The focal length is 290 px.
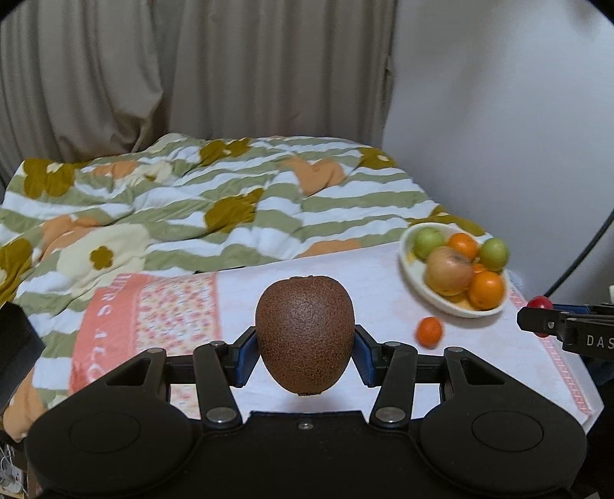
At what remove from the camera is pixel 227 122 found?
126.0 centimetres

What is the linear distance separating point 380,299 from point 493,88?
89.7 cm

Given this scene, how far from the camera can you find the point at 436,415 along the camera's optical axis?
58 mm

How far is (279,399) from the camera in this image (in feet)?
0.891

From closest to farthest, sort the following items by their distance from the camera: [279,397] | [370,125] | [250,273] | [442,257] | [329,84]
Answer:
[279,397]
[442,257]
[250,273]
[329,84]
[370,125]

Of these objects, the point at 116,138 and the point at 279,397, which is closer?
the point at 279,397

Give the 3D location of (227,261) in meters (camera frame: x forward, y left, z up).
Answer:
(0.603, 0.171, 0.012)

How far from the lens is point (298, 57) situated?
109.2cm

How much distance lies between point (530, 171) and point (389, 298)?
0.735m

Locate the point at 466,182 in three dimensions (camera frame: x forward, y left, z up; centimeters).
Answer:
(94.0, -61.1, 32.7)

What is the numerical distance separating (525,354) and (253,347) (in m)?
0.408

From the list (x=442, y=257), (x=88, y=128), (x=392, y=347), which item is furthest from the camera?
(x=88, y=128)

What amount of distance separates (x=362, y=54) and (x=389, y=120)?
38.7 centimetres

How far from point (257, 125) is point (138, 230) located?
916 mm

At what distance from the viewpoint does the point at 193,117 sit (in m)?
1.163

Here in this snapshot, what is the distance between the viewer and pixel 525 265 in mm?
753

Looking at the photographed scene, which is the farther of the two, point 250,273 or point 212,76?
point 212,76

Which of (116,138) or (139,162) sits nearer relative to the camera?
(139,162)

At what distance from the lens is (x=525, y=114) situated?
1.971 ft

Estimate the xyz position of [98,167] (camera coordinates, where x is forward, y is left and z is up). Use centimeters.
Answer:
(81.0, 77.3, 37.4)

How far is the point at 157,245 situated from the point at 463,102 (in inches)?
44.87

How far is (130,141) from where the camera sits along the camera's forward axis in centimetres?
105.8

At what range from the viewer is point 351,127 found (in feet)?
4.777
